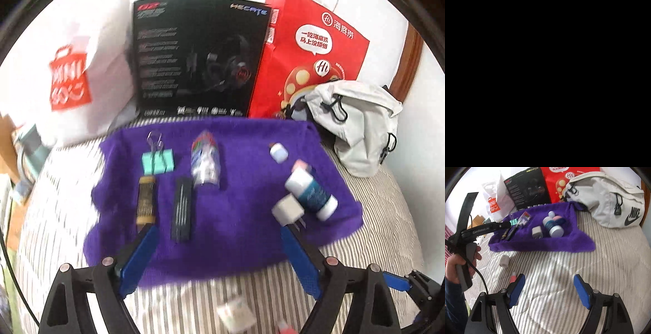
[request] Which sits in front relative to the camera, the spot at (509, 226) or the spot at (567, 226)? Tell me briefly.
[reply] The spot at (509, 226) is nearer the lens.
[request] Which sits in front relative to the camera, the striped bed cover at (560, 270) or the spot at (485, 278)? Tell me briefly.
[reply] The striped bed cover at (560, 270) is nearer the lens.
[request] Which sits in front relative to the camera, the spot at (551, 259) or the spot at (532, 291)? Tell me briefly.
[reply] The spot at (532, 291) is nearer the lens.
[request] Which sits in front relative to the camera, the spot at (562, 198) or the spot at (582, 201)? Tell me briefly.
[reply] The spot at (582, 201) is nearer the lens.
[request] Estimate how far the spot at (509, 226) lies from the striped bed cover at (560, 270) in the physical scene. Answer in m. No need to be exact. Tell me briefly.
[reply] Estimated: 0.17 m.
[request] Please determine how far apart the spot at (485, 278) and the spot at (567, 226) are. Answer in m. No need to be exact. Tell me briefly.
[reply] I'd say 0.35 m.
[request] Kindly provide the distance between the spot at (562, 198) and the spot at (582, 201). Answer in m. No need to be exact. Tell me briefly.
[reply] Around 0.13 m, point to point.
